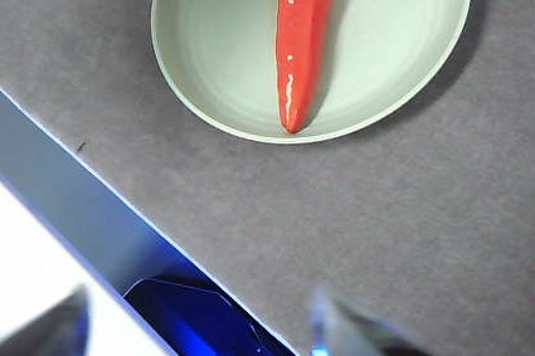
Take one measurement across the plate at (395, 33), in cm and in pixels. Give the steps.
Real size ≈ 19.4 cm
Opposite edges: (150, 24), (465, 14)
Size in the image = √((465 - 150)² + (24 - 14)²) = 315 px
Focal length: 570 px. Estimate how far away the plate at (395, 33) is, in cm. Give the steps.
Depth = focal length × real size / size in the image = 570 × 19.4 / 315 = 35.1 cm
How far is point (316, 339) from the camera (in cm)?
32.1
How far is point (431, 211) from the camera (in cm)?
32.2
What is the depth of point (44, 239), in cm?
39.4
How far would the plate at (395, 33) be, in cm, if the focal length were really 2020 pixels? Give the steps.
Depth = focal length × real size / size in the image = 2020 × 19.4 / 315 = 124.4 cm
